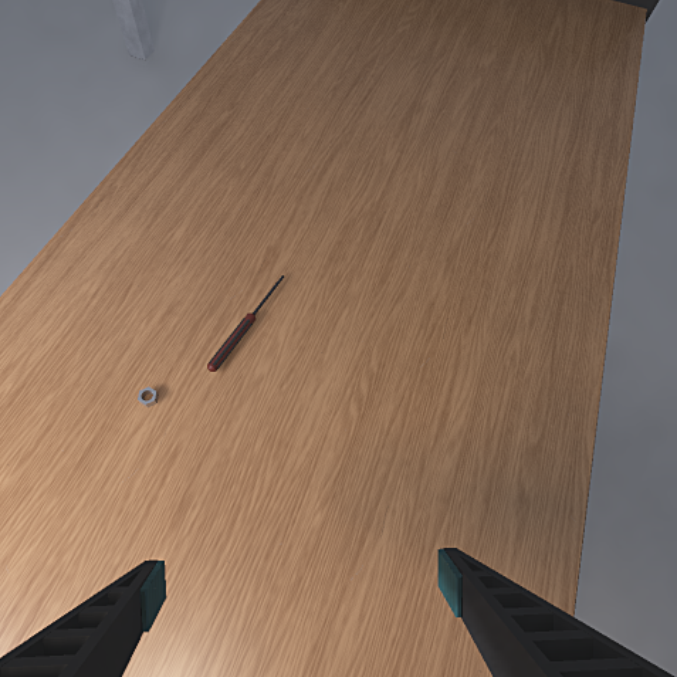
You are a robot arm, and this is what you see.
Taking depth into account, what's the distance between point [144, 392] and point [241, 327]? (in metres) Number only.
0.114

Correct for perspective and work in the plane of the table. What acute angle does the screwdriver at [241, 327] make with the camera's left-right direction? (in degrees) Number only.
61

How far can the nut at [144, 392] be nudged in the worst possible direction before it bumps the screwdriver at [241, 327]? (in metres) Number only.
0.052

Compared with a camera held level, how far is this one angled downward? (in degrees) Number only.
59

